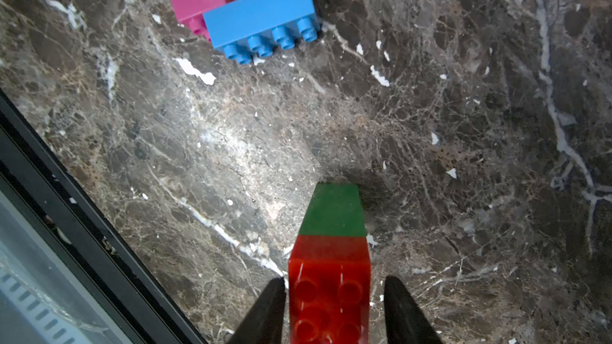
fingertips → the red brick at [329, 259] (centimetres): 1.5
